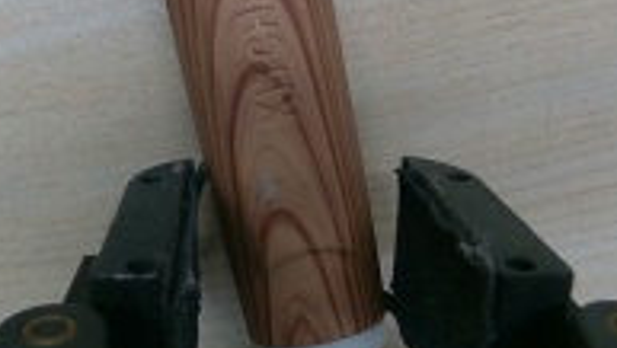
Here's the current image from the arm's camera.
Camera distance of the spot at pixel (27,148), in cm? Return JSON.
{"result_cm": 10.9}

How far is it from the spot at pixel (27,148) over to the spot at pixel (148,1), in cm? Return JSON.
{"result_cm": 3.1}

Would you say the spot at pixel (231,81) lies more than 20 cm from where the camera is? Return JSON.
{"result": false}

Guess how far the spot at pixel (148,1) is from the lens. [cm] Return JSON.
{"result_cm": 10.7}

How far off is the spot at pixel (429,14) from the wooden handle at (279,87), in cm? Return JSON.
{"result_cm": 3.1}

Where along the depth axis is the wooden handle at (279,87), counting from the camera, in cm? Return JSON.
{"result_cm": 9.8}

